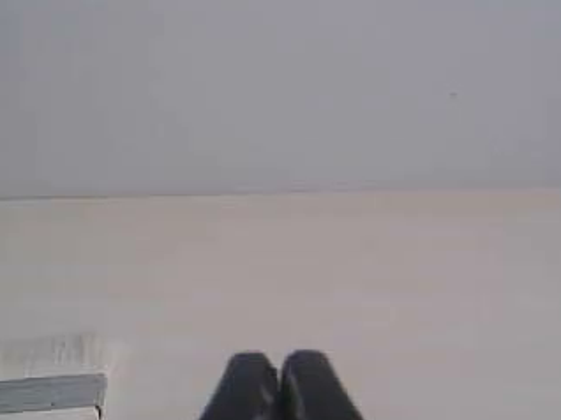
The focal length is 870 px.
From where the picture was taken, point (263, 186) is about 69.1 centimetres away.
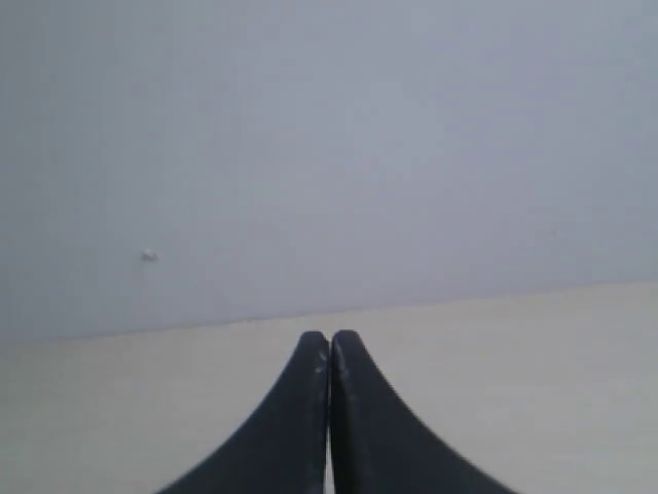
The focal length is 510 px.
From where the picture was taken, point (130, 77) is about 60.7 centimetres away.
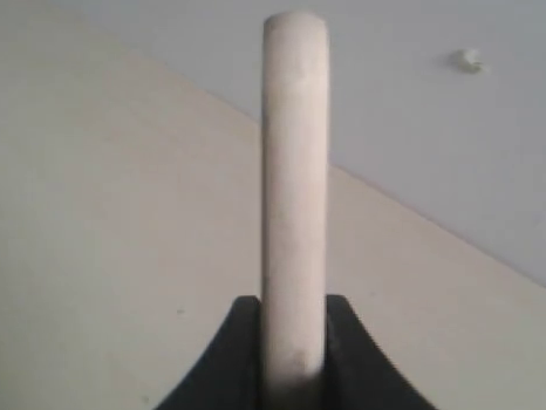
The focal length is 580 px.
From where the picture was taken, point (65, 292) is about 29.4 centimetres away.
